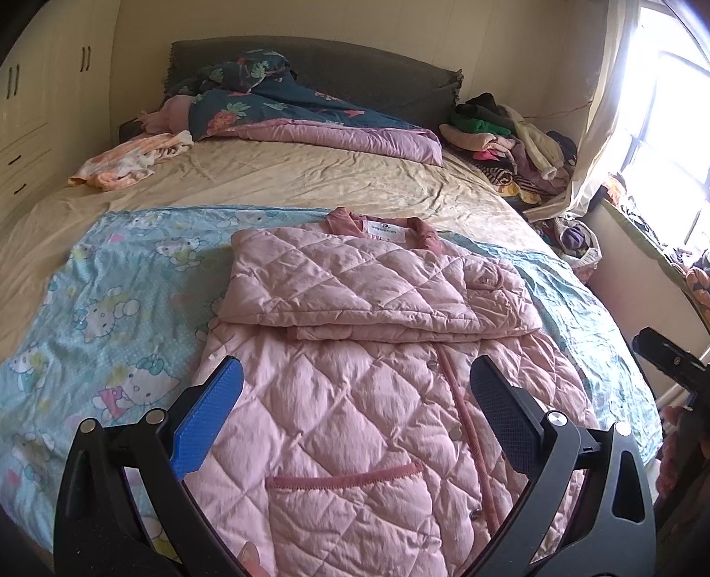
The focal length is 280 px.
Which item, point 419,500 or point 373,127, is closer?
point 419,500

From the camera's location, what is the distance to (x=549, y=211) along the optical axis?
1446 mm

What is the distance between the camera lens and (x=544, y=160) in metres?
1.350

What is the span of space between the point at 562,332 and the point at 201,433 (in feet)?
2.002

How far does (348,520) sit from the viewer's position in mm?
171

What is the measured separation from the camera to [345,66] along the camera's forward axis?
1430 millimetres

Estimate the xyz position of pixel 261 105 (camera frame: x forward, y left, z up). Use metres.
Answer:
(0.989, 0.415, 0.813)

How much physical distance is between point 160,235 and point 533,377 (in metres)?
0.705

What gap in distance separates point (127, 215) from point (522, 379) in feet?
2.750

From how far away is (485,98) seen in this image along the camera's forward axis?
1.507m

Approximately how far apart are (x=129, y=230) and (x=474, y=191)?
1188mm

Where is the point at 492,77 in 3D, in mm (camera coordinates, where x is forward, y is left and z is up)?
(1641, -1189, 1807)

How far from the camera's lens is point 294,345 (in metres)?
0.312

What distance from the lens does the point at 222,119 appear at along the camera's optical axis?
93.7cm

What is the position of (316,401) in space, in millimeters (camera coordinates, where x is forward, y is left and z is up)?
(261, 38, -114)

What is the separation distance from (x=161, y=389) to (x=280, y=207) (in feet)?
1.498

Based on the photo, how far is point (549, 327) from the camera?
1.547ft

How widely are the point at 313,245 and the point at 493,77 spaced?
248.8 centimetres

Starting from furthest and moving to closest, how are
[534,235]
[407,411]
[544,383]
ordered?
[534,235] > [544,383] > [407,411]

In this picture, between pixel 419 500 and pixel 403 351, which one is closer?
pixel 419 500

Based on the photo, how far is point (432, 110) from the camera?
166.4 cm

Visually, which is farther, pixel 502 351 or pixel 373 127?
pixel 373 127

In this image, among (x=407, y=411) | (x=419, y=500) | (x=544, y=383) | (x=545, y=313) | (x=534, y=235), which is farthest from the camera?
(x=534, y=235)
